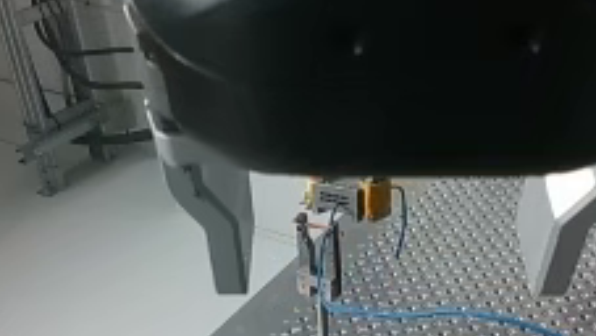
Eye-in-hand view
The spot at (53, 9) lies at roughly 2.26m from the camera.
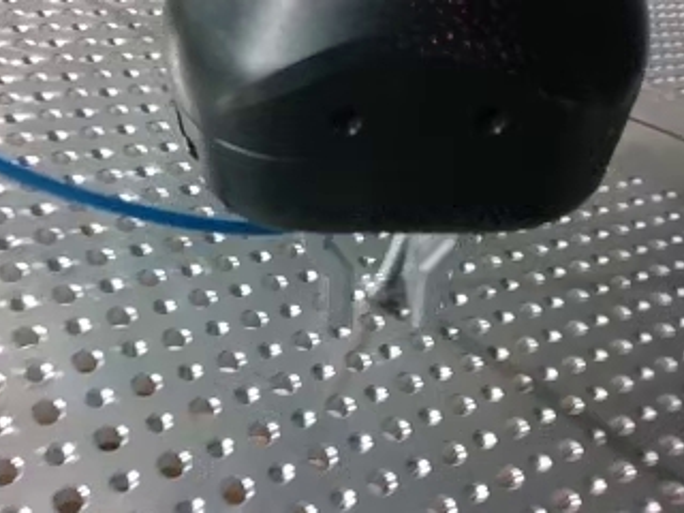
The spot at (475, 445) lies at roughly 0.22m from the camera.
